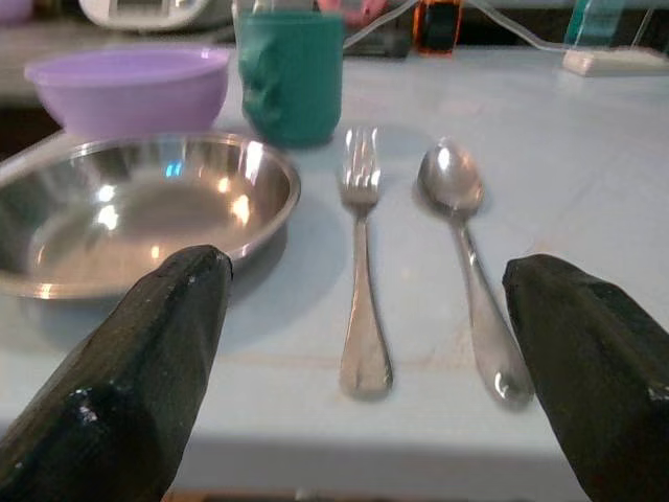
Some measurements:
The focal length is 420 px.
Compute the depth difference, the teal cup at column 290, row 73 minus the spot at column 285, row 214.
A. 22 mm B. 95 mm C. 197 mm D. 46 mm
B

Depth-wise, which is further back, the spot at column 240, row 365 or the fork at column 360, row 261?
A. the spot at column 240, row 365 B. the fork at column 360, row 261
B

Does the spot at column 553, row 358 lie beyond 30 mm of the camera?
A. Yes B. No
A

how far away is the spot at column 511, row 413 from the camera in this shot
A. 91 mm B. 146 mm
B

